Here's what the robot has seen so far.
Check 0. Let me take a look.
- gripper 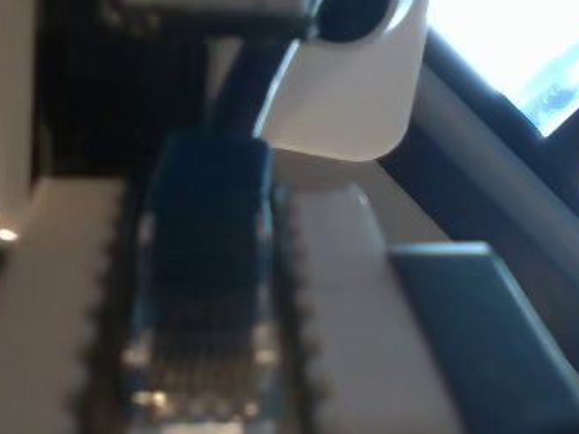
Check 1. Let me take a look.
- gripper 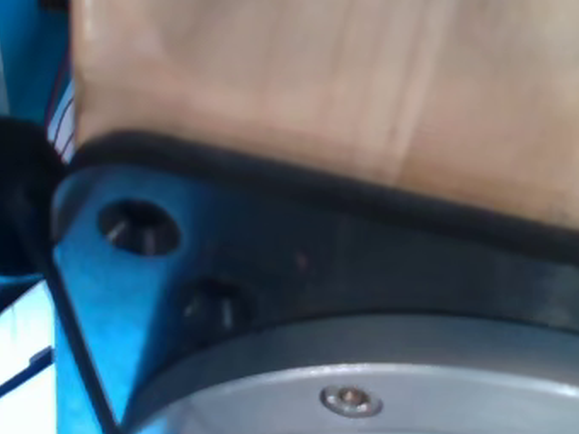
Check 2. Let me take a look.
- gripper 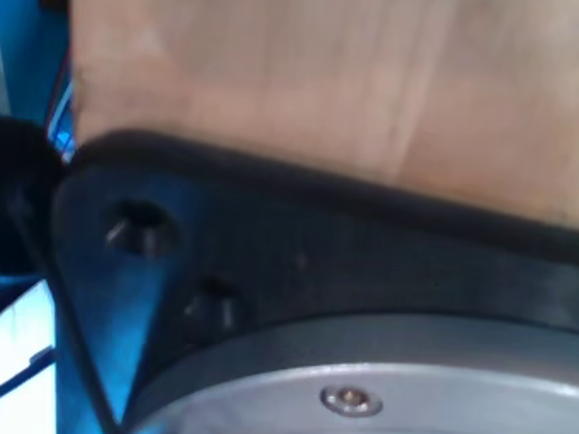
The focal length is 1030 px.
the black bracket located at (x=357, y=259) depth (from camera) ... 5.3 inches
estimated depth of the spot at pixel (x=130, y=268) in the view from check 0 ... 4.4 inches
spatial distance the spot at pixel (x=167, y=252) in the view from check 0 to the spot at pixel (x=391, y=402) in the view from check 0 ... 1.6 inches
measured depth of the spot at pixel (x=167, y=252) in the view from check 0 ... 4.6 inches
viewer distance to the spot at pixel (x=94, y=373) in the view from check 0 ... 3.0 inches
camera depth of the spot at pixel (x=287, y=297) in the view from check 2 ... 5.6 inches
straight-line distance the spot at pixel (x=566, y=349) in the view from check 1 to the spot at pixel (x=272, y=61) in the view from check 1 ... 2.1 inches
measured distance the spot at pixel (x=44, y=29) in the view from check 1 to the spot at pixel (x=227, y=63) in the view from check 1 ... 41.8 inches
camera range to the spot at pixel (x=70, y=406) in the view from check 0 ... 3.2 inches
